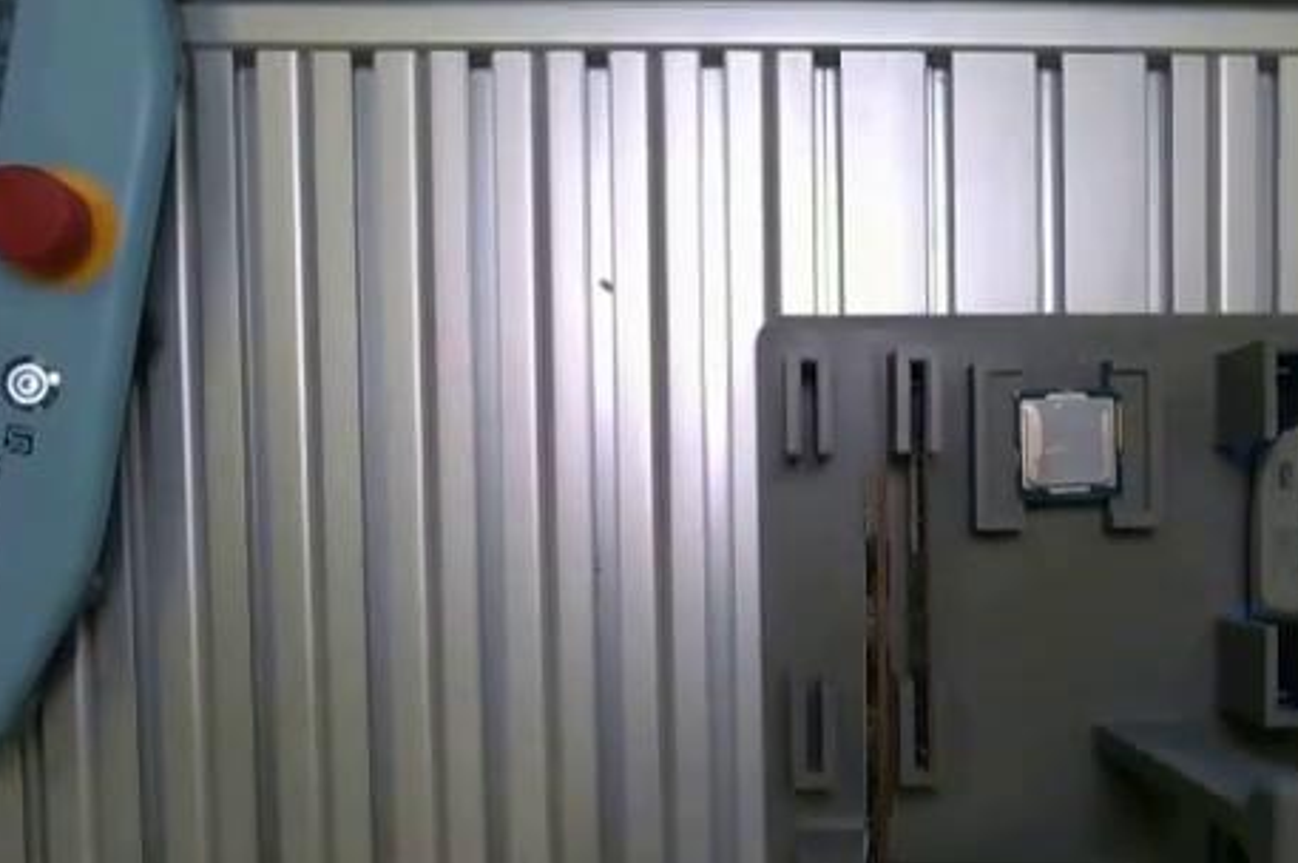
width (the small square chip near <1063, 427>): 3.3 centimeters.
